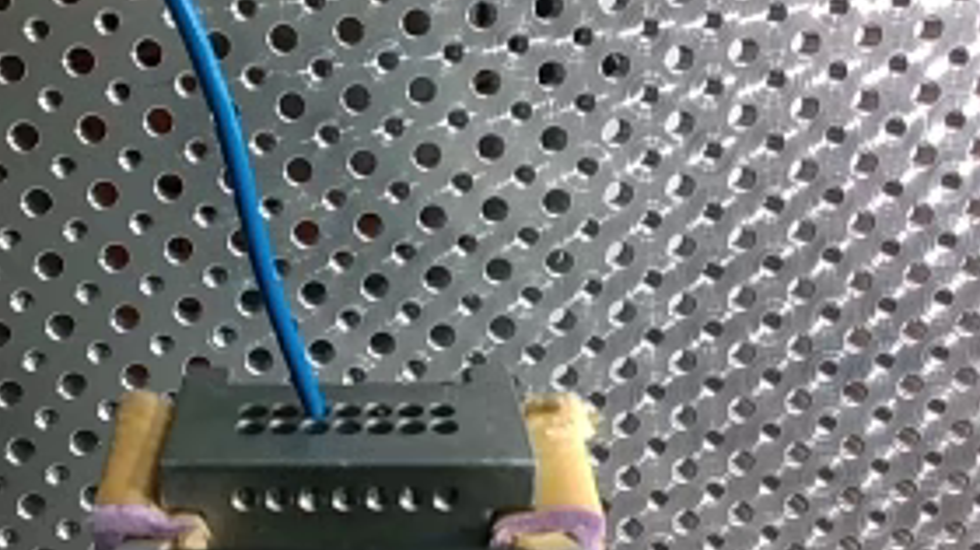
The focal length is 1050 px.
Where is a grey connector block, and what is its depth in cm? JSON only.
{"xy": [397, 474], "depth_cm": 10.0}
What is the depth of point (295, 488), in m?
0.101
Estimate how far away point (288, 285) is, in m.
0.322
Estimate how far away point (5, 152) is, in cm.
30.5
